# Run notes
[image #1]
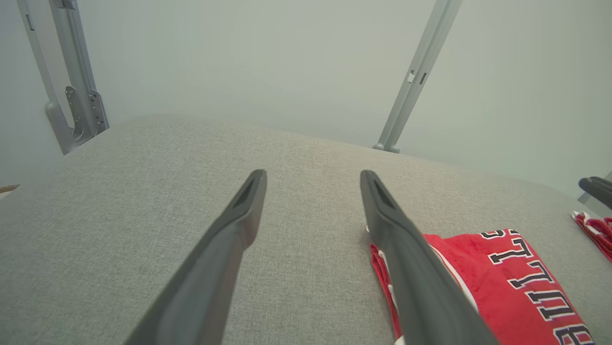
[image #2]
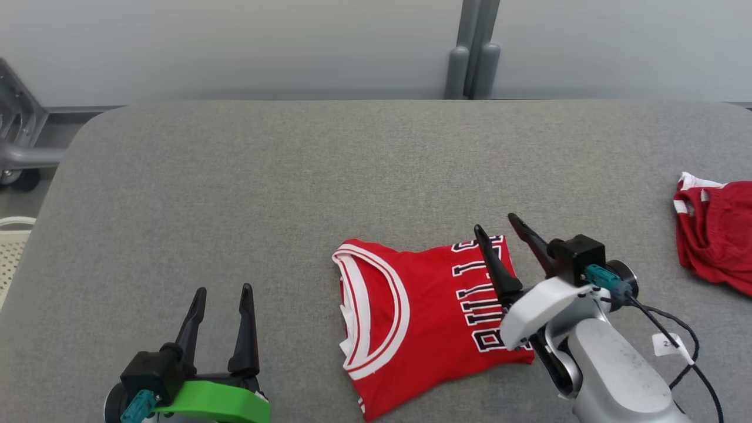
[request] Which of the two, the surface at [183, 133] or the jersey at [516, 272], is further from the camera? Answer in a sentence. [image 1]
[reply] The more distant is the surface at [183, 133].
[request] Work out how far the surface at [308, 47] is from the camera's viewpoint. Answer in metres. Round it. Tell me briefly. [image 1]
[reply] Roughly 0.61 m from the viewpoint.
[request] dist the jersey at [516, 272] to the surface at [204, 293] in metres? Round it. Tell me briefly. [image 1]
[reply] About 0.32 m.
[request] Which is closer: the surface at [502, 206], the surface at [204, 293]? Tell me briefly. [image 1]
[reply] The surface at [204, 293], it seems.
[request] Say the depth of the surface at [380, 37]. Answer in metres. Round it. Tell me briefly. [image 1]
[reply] Close to 0.59 m.
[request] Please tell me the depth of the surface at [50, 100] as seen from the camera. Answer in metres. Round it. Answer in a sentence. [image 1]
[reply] That's 0.57 m.
